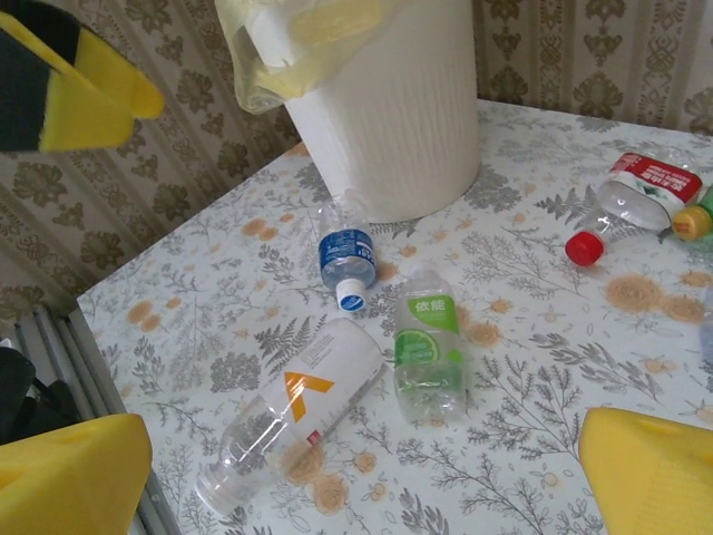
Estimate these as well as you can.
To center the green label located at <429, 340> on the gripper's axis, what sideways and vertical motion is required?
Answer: right by 59 millimetres, down by 139 millimetres
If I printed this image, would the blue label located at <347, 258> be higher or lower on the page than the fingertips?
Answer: higher
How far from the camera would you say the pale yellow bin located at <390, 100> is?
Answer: 446 millimetres
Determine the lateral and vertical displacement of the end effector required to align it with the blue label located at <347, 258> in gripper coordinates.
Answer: left by 12 millimetres, down by 117 millimetres
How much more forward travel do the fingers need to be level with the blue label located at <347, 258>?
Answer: 359 millimetres
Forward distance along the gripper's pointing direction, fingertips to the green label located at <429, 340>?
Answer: 236 millimetres
